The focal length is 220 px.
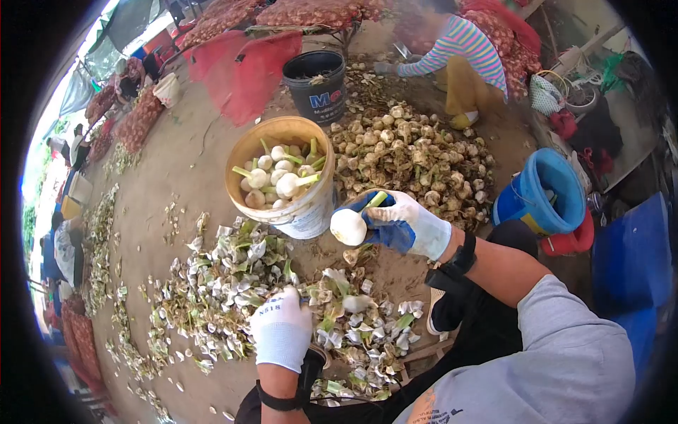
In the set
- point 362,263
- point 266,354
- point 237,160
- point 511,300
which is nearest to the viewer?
point 266,354

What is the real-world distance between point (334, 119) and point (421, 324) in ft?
3.41

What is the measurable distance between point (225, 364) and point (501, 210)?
4.703ft

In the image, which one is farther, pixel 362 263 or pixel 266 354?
pixel 362 263

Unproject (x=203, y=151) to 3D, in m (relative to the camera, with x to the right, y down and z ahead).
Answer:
(-0.950, -0.416, 1.086)

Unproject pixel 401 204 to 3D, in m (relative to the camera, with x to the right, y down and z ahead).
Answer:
(0.069, -0.019, 0.322)

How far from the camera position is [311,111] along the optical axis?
94.8 centimetres

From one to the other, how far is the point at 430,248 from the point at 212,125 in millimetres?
1517

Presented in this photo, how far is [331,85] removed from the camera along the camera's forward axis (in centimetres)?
82.0

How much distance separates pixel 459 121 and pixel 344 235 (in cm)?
111.7

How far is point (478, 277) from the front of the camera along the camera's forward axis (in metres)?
0.30

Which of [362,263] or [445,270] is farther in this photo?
[362,263]

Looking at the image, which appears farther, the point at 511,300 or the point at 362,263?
the point at 362,263

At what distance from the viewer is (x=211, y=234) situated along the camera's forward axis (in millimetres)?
907

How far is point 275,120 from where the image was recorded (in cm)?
61.2

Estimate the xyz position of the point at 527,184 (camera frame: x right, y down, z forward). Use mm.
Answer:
(608, -116, 587)

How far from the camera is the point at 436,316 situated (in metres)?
0.63

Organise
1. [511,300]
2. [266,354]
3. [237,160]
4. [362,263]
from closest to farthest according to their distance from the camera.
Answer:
[266,354]
[511,300]
[237,160]
[362,263]

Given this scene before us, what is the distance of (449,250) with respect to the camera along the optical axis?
0.31 meters

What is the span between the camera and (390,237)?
0.36 m

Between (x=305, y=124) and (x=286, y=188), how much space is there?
0.774 ft

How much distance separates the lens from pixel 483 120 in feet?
3.46

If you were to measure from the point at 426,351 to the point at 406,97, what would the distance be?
132.7 cm
